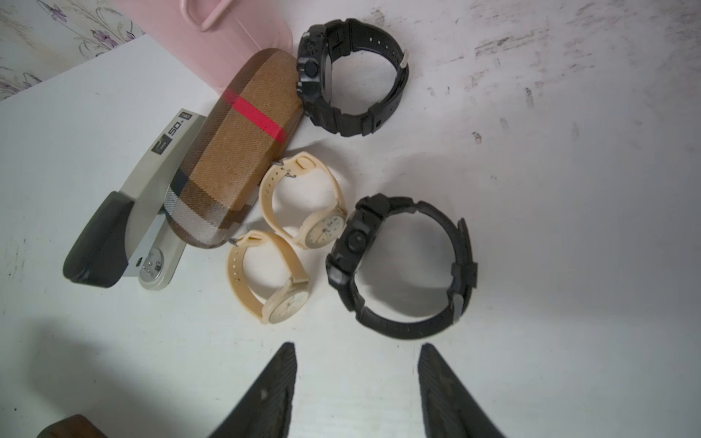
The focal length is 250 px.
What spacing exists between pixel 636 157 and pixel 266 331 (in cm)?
25.4

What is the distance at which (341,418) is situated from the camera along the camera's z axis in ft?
0.518

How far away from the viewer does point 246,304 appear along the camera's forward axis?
0.178 metres

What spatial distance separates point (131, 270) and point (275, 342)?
132 mm

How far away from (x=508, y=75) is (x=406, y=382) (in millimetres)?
198

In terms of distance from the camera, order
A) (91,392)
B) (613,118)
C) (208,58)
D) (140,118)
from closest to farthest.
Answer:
(613,118), (208,58), (91,392), (140,118)

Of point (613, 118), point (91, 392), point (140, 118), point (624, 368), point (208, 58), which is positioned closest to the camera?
point (624, 368)

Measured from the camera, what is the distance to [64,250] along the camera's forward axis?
27.7cm

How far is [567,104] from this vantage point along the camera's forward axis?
5.99 inches

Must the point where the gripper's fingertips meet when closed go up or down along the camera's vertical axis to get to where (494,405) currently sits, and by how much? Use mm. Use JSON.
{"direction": "down", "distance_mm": 46}

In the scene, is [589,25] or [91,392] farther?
[91,392]

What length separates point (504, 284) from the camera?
14.5 centimetres

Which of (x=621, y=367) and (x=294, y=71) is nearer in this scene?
(x=621, y=367)

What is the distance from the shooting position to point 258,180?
0.192m

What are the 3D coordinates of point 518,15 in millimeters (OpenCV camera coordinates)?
(116, -132, 172)

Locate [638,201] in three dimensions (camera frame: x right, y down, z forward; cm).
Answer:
(15.6, -0.8, 13.3)

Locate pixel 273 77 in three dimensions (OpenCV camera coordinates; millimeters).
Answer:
(-59, -96, 181)

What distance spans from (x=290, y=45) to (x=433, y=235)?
20.3 centimetres

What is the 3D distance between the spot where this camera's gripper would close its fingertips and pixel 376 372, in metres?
0.076

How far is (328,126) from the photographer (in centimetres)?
17.7

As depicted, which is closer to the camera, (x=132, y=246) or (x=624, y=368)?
(x=624, y=368)

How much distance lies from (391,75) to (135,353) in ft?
1.026

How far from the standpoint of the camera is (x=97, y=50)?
14.04 inches

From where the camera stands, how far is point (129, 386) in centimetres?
21.4

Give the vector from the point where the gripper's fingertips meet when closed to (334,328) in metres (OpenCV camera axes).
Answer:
(-0.013, 0.021, 0.074)

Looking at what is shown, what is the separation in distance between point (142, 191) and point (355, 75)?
18.6 centimetres

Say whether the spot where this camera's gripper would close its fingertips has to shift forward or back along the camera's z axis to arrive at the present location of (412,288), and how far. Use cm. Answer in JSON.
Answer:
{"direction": "forward", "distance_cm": 6.4}
